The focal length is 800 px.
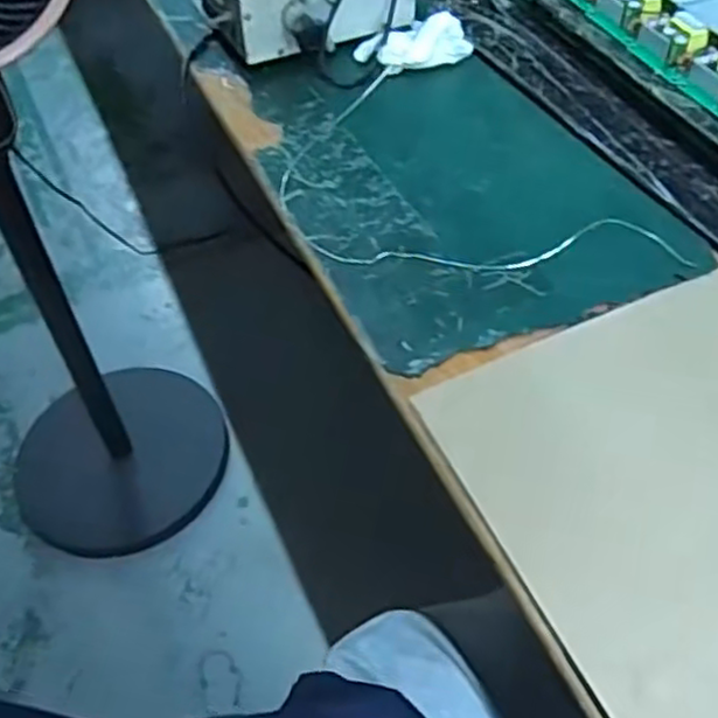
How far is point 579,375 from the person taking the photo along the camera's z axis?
0.513 meters

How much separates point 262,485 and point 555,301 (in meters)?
0.823

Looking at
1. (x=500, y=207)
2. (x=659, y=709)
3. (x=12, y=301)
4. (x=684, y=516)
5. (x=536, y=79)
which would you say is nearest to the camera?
(x=659, y=709)

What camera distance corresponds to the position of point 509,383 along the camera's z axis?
51.4 centimetres

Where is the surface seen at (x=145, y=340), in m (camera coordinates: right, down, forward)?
(-0.373, -0.035, 1.430)

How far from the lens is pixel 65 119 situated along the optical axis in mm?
1891

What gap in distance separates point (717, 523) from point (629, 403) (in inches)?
3.52

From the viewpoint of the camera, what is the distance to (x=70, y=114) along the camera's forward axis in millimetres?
1905

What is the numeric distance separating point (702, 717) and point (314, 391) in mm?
898

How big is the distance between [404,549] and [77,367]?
0.526 metres

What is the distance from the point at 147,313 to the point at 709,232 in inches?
44.86

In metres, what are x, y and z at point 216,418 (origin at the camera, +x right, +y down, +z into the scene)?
(-0.231, 0.096, 1.336)

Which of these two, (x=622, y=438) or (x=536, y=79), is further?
(x=536, y=79)

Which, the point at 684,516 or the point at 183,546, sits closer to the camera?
the point at 684,516

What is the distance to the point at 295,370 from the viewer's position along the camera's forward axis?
1.286 meters

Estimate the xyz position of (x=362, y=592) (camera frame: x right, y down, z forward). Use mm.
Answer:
(6, 312, 1098)

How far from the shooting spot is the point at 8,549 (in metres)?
1.237

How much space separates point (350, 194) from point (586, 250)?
0.188 m

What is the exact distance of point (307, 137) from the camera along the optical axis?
0.666 m

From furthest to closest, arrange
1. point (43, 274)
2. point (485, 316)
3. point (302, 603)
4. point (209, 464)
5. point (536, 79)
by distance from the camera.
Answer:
point (209, 464) → point (302, 603) → point (43, 274) → point (536, 79) → point (485, 316)

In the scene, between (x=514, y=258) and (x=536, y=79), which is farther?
(x=536, y=79)

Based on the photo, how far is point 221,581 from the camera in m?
1.209

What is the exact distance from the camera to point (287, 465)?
4.124ft
